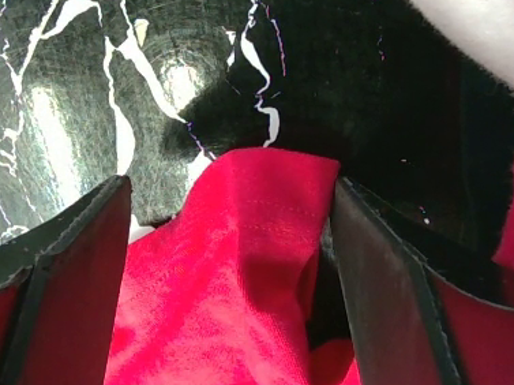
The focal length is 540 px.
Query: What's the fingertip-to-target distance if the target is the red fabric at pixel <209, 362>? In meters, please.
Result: 0.061 m.
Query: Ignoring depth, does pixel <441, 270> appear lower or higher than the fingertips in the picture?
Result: Lower.
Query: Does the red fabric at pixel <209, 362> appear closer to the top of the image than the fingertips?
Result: No.
